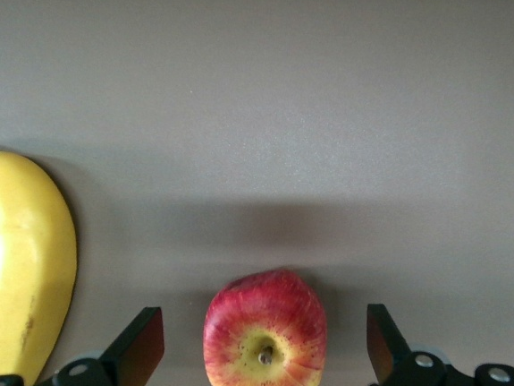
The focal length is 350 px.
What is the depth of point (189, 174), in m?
0.226
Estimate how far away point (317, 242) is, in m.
0.225
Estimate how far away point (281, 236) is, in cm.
22.5
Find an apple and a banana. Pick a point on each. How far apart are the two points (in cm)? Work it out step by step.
Apple: pixel (265, 321), depth ≈ 17.0 cm
Banana: pixel (38, 250), depth ≈ 20.0 cm
Difference in the image plane ≈ 13.7 cm
Depth difference = 20.0 - 17.0 = 3.0 cm
Distance = sqrt(difference in the image plane^2 + depth difference^2) = sqrt(13.7^2 + 3.0^2) = 14.0 cm
